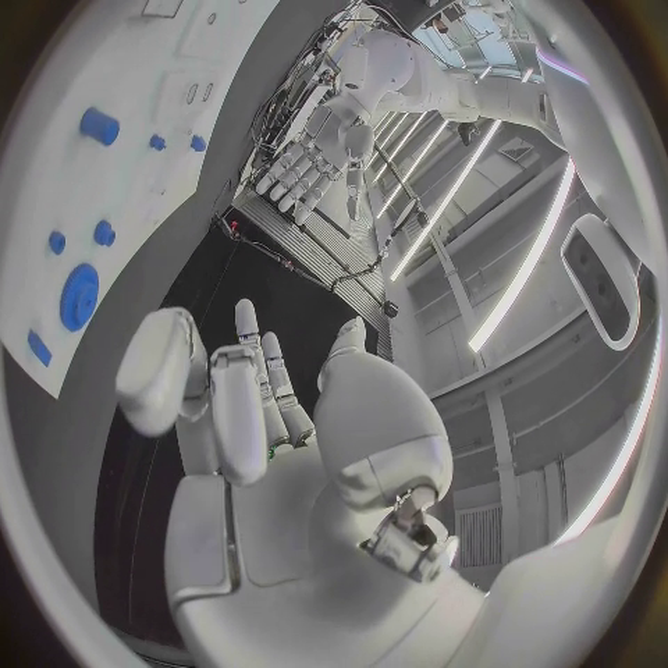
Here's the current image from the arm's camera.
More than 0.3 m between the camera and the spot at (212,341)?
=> yes
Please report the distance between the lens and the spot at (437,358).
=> 2.657 m
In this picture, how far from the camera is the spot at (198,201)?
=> 0.340 m
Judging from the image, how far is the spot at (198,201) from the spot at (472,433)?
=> 2.930 m
